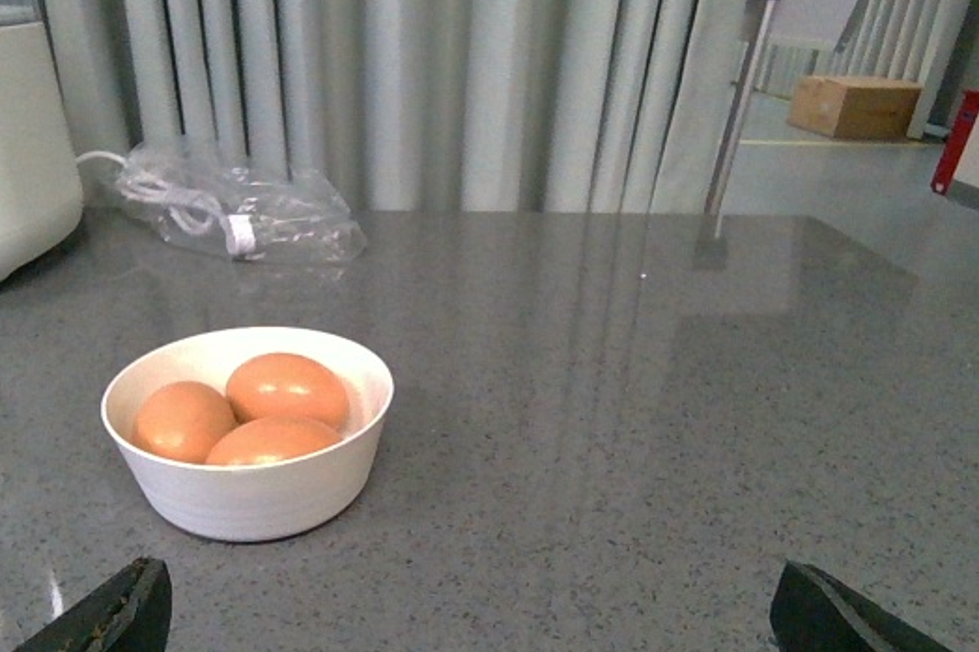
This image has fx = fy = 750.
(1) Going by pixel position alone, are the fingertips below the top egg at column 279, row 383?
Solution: Yes.
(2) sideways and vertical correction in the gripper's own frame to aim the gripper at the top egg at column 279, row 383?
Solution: It's 0.062 m to the left and 0.082 m down.
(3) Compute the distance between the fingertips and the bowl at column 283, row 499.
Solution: The gap is 0.181 m.
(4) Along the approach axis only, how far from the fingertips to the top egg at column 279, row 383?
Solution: 0.215 m ahead.
